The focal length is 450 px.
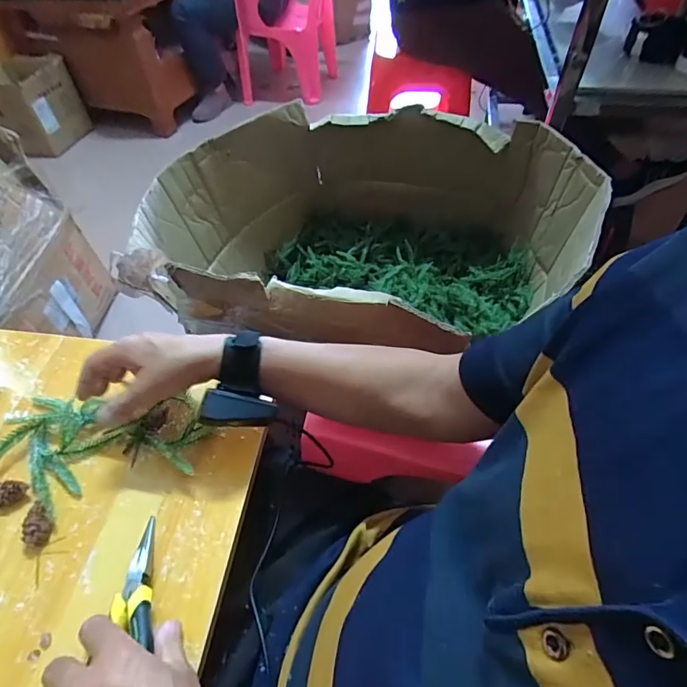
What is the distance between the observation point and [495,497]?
29.8 cm

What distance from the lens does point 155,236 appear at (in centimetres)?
79.1

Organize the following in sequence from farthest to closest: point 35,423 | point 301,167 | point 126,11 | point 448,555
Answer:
point 126,11, point 301,167, point 35,423, point 448,555

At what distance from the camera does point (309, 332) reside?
2.148ft

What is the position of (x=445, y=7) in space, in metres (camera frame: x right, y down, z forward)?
(0.230, -0.768, 1.021)

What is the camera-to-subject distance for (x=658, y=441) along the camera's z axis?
214mm

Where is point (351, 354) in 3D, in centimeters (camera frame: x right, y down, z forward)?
(0.7, 1.0, 44.1)

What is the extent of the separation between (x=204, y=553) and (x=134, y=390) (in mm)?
161

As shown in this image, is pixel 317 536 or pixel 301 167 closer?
pixel 317 536

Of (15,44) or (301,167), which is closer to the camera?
(301,167)

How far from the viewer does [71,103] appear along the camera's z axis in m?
1.79

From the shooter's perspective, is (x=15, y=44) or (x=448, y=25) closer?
(x=448, y=25)

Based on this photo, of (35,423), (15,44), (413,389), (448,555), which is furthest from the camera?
(15,44)

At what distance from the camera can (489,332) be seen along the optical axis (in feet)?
3.01

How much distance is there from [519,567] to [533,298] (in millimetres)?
782

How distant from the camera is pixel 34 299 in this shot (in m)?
0.98

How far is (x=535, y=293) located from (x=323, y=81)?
1.83 m

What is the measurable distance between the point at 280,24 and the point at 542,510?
2.25 meters

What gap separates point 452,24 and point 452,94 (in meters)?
0.15

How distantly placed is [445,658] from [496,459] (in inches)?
4.78

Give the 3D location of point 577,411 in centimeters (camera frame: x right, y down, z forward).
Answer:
(13.3, 3.8, 26.7)

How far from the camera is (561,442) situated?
263mm

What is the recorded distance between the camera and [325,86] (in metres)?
2.26
